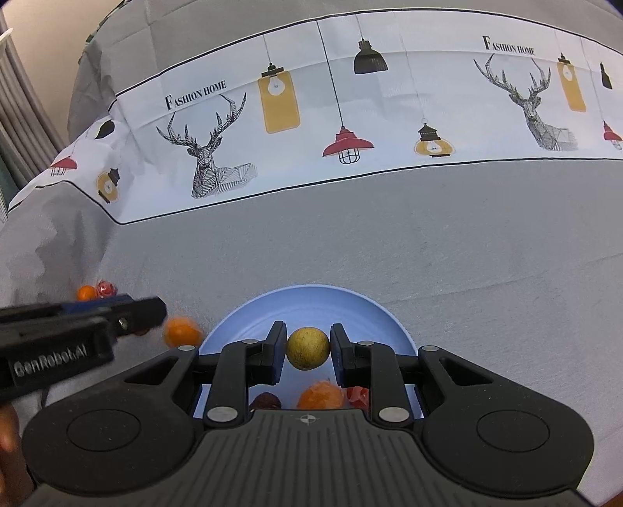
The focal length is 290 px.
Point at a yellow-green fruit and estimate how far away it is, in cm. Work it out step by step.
Position in the image: (308, 349)
Opposite edges: (305, 327), (310, 369)
Apparent size = √((310 - 305)² + (369 - 327)²) = 42 px
True size ≈ 1.9 cm
Distance = focal length × true size / apparent size = 290 × 1.9 / 42 = 13.1 cm
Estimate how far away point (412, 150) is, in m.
0.409
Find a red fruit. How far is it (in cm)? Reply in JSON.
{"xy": [358, 395], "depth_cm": 19.6}
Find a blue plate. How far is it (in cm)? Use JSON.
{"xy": [321, 307], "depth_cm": 26.9}
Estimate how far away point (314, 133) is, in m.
0.450
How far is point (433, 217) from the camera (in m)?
0.323
